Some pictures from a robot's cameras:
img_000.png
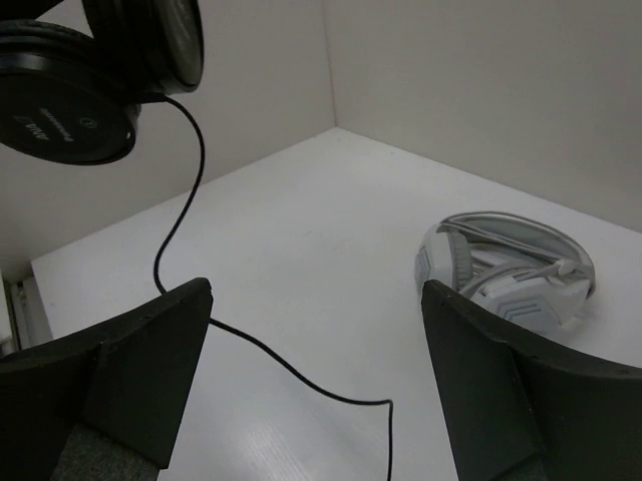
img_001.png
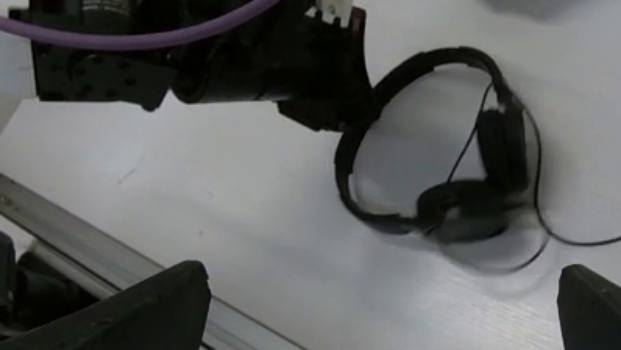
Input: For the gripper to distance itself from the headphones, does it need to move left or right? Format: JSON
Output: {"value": "left"}
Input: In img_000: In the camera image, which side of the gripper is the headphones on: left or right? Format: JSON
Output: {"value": "right"}
